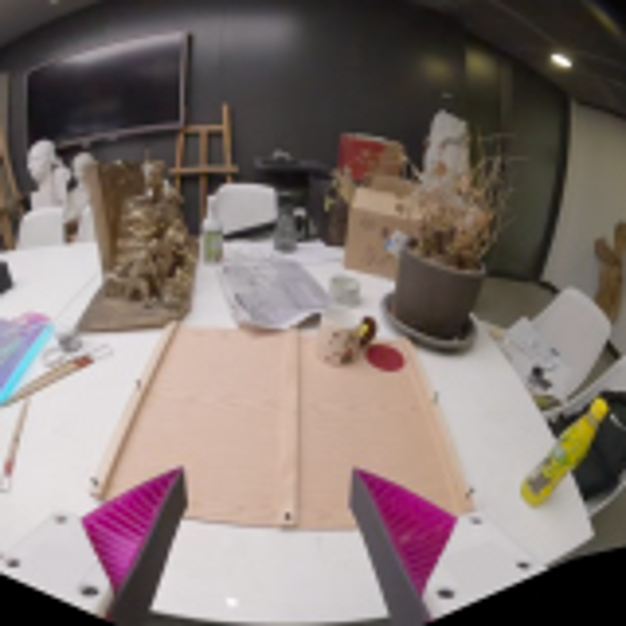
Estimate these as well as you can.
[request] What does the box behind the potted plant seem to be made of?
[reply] It seems to be made of cardboard.
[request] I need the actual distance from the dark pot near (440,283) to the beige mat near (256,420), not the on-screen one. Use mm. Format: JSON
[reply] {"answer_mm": 495}
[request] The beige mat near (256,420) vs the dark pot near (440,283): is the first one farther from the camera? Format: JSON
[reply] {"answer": false}
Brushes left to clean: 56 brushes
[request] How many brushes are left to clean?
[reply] There are 56 brushes left to clean.
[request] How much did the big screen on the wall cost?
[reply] The photo can't show that.
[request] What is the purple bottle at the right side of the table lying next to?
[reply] The bottle at the right side of the table is yellow, not purple, and it is near the table's edge.
